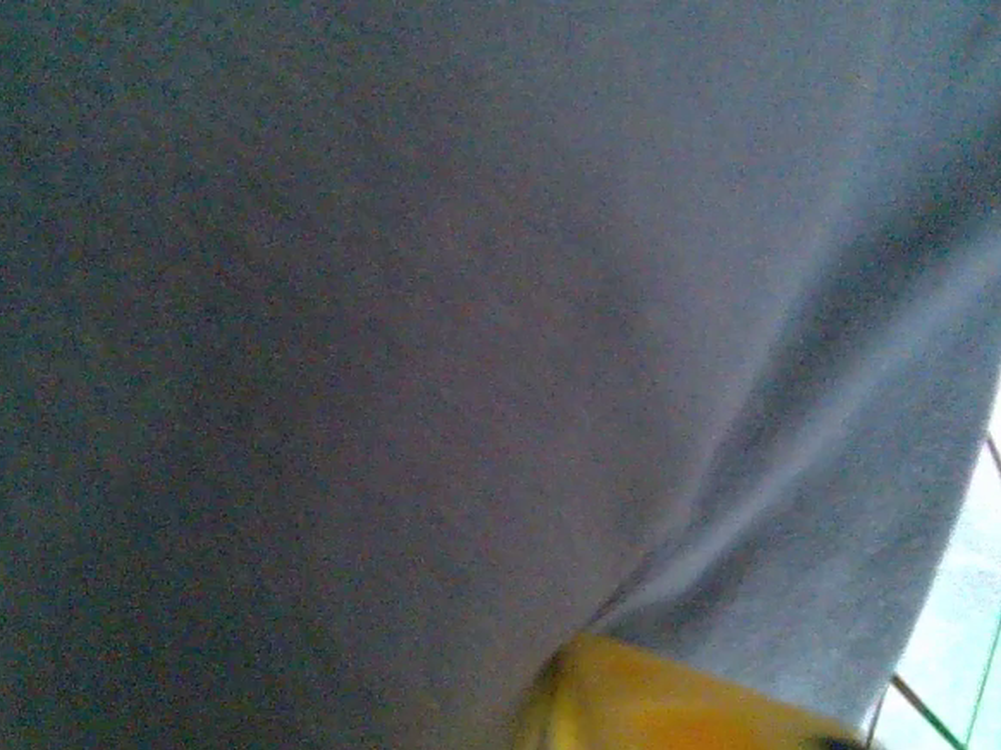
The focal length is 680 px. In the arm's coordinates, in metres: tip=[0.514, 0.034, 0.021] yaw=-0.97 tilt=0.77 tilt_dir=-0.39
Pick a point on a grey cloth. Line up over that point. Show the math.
Grey cloth: at (375, 348)
Where the gripper would land: (461, 664)
Offset right in the image: about -0.020 m
Offset up in the image: about 0.043 m
Image right, in the arm's axes = (cos(yaw), sin(yaw)) = (cos(-0.97), sin(-0.97)) = (0.565, -0.825)
Image up, in the arm's axes = (-sin(yaw), cos(yaw)) = (0.825, 0.565)
Move = offset right * image right + offset up * image up = -0.020 * (0.565, -0.825) + 0.043 * (0.825, 0.565) = (0.024, 0.041) m
New position = tip + move = (0.514, 0.034) + (0.024, 0.041) = (0.538, 0.075) m
Distance to move = sqrt(0.024^2 + 0.041^2) = 0.048 m
Lined up to begin with (within 0.02 m)? 0.048 >= 0.02, so no
